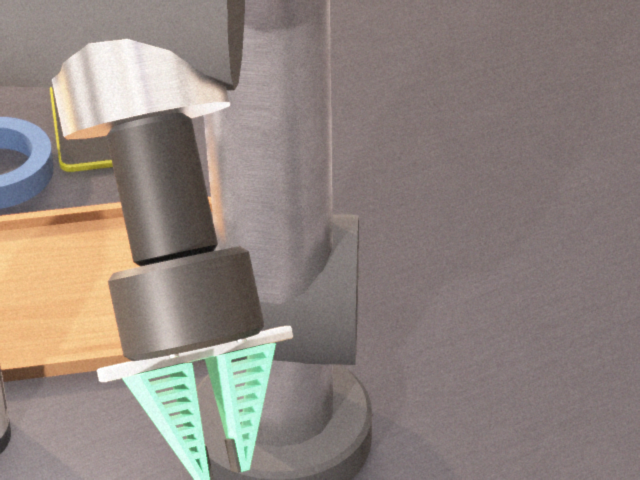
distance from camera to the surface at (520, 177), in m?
1.60 m
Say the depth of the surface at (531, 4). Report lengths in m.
1.83 m
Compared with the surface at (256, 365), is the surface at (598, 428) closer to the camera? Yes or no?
No
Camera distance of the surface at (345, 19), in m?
1.81 m
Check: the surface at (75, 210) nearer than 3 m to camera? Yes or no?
Yes
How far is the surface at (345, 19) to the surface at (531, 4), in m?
0.19 m
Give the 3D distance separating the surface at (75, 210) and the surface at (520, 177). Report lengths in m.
0.40 m
